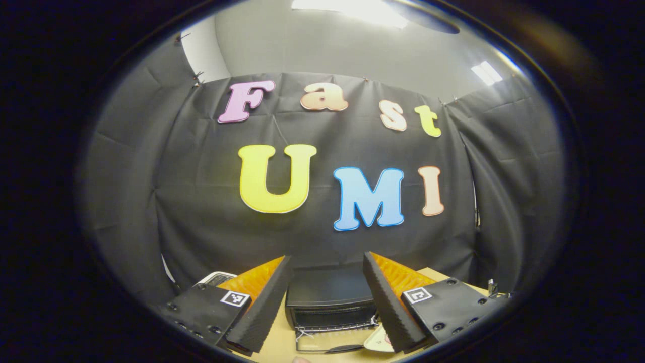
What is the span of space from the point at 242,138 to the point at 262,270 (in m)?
0.731

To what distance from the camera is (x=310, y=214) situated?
68.1 cm

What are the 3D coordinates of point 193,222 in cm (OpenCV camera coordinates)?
(-62.3, 20.3, 57.2)

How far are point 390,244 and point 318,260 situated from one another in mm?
367

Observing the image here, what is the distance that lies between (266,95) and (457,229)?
60.26 inches

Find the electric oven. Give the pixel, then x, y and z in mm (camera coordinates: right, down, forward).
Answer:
(330, 298), at (22, 366, 351)

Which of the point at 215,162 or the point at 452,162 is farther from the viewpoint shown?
the point at 452,162

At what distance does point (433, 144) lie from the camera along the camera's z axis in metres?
0.820

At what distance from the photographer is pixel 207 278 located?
396 mm

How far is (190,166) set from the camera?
1.979ft

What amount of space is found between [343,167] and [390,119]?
1.468 ft

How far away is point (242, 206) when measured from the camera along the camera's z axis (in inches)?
24.94

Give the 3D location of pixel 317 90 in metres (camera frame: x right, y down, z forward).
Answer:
(-0.028, -0.609, 0.769)

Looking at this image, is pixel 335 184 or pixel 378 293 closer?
pixel 378 293

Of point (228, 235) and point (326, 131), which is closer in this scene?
point (228, 235)

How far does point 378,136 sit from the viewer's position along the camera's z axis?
0.769 m

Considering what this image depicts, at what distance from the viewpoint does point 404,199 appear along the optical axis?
751mm

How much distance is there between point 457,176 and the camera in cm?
81.2
